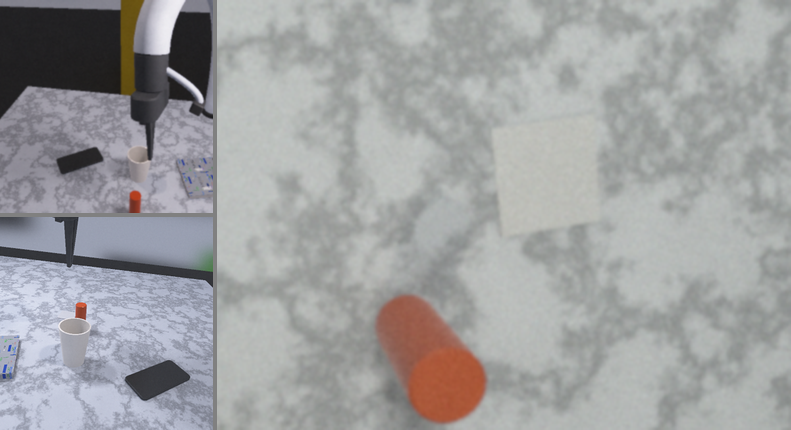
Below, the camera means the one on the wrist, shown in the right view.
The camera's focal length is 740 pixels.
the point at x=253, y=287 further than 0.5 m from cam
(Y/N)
N.
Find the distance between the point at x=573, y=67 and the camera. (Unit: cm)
36.6
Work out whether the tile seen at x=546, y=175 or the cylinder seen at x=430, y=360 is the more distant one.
tile
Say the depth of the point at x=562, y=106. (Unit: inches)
14.5
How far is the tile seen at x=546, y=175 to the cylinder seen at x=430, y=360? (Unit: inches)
5.1
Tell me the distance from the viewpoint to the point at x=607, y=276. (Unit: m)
0.387
